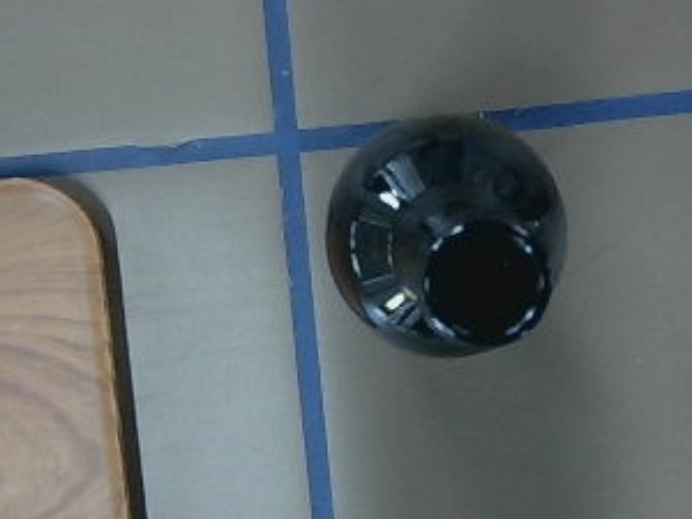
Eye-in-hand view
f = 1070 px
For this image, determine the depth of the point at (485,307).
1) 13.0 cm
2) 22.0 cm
2
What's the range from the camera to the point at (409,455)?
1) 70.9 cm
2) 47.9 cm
2
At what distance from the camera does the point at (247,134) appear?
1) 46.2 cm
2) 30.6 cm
1
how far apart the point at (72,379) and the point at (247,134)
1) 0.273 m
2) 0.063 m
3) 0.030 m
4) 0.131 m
4
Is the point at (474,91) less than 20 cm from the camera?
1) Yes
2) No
2
